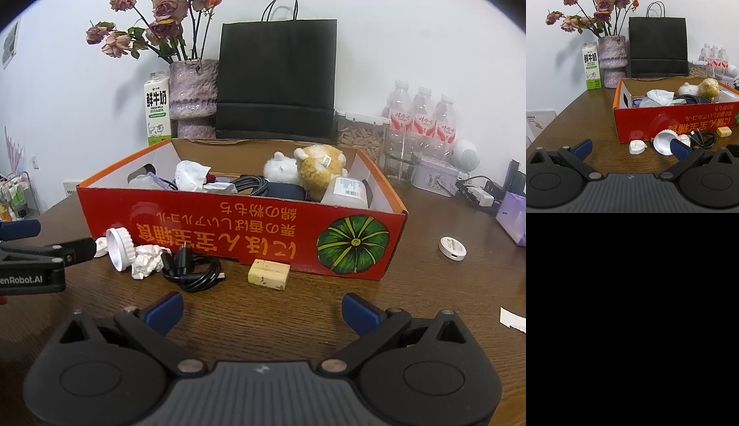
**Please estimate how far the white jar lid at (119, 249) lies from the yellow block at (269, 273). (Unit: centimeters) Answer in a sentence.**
The white jar lid at (119, 249) and the yellow block at (269, 273) sit about 13.4 cm from each other.

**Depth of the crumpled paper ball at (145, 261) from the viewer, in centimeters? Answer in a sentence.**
The depth of the crumpled paper ball at (145, 261) is 20.2 cm.

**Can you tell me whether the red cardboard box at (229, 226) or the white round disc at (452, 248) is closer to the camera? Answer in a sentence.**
Depth-wise, of the red cardboard box at (229, 226) and the white round disc at (452, 248), the nearer is the red cardboard box.

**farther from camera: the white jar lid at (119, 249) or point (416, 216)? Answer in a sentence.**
For the white jar lid at (119, 249) versus point (416, 216), the deeper object is point (416, 216).

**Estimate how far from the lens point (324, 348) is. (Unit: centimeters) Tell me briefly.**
The photo places point (324, 348) at a depth of 15.3 cm.

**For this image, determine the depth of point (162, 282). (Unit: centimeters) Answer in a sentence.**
The estimated depth of point (162, 282) from the camera is 20.3 cm.

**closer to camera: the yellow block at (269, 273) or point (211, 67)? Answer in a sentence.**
In the comparison between the yellow block at (269, 273) and point (211, 67), the closer to the camera is the yellow block at (269, 273).

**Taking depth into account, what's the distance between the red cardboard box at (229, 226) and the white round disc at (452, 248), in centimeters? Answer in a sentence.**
A string stretched from the red cardboard box at (229, 226) to the white round disc at (452, 248) would measure 26.8 cm.

